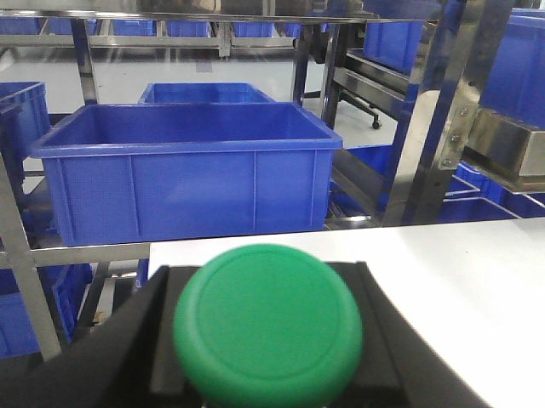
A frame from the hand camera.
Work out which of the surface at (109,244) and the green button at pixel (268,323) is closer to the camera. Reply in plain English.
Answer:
The green button at pixel (268,323), by the look of it.
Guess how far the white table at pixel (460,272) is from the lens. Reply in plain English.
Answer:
It's roughly 60.7 centimetres from the lens.
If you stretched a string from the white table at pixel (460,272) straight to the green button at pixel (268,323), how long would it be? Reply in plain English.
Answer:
Best guess: 60.4 centimetres.
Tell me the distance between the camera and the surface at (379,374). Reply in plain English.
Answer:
7.8 centimetres from the camera.
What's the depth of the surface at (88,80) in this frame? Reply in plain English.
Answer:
I'd estimate 123.7 centimetres.
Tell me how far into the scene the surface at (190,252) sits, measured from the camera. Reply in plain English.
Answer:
That's 60.4 centimetres.
